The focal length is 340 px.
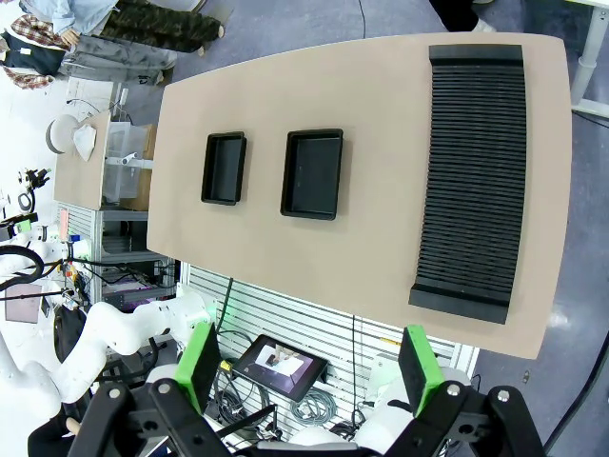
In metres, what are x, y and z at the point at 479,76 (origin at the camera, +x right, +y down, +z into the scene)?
(0.317, -0.289, 0.512)

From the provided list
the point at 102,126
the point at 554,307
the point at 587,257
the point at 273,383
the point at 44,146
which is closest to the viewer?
the point at 273,383

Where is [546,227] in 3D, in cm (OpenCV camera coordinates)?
(41.5, -1.6, 47.8)

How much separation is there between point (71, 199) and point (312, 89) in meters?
2.09

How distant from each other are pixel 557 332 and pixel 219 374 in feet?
4.58

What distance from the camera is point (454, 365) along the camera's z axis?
0.70 m

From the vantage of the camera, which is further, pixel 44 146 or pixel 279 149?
pixel 44 146

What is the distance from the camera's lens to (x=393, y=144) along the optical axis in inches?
25.15

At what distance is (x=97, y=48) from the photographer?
187.4 centimetres

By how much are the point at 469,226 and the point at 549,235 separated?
0.490 ft

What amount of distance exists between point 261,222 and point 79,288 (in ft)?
5.73

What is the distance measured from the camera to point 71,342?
166.8cm

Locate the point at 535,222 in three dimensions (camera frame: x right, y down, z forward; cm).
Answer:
(39.6, -2.4, 49.0)

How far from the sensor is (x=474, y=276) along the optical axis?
1.762 feet

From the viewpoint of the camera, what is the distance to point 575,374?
1064 mm

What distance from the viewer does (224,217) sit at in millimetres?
907

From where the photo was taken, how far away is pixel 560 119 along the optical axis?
1.472 feet

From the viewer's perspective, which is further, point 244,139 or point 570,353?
point 570,353

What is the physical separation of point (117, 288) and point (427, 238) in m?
2.27

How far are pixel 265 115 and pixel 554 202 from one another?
678 mm

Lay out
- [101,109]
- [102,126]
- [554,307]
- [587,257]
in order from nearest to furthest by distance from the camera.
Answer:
[587,257] < [554,307] < [102,126] < [101,109]

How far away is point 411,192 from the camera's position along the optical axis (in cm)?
62.2
